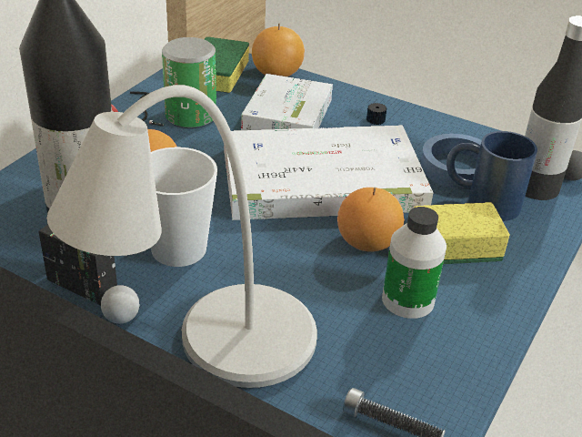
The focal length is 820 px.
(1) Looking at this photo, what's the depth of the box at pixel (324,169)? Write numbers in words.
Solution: one hundred four centimetres
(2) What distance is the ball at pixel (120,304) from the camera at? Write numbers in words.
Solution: eighty-three centimetres
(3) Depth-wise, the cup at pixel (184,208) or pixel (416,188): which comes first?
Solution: the cup at pixel (184,208)
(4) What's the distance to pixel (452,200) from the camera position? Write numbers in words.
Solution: one hundred six centimetres
